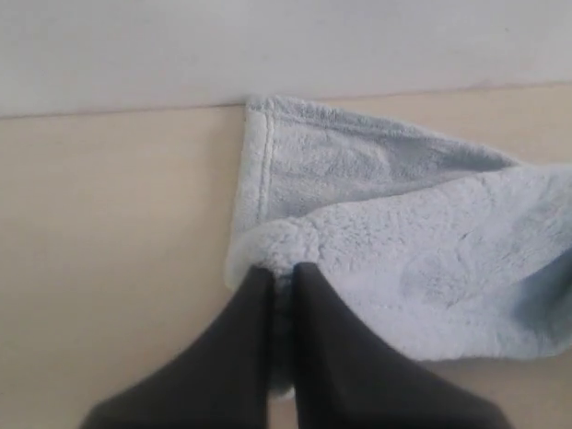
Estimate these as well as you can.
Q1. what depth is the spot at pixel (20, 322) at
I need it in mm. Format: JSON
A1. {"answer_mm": 259}

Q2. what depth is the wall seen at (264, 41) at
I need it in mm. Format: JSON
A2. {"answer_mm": 312}

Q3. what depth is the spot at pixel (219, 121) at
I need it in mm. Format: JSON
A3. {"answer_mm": 362}

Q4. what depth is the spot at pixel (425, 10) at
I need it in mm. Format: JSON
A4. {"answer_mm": 329}

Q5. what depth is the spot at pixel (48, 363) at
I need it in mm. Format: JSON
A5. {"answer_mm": 251}

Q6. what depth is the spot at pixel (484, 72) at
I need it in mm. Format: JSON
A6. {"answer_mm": 417}

